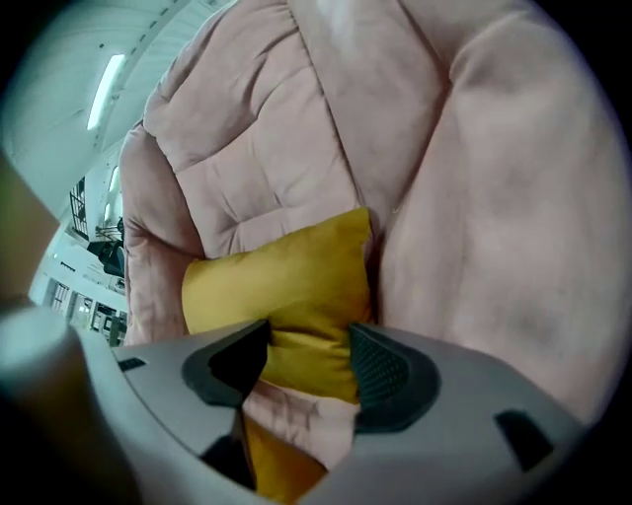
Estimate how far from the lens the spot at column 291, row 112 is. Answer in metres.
0.136m
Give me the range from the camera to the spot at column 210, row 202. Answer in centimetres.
24.8cm
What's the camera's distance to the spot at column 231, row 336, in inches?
2.6in
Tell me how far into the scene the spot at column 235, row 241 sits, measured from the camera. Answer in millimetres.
278mm
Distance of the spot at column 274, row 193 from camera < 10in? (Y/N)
Y
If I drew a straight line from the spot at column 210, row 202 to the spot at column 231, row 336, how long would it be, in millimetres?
272mm
